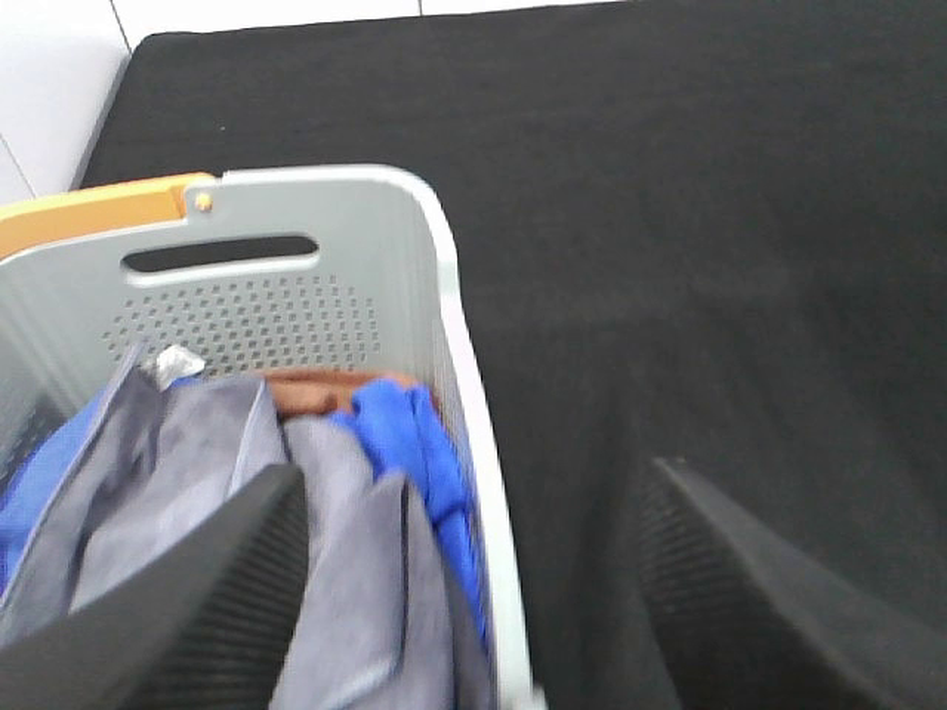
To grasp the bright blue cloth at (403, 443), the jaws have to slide left.
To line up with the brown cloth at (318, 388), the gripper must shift left.
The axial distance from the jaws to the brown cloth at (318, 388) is 321 mm.
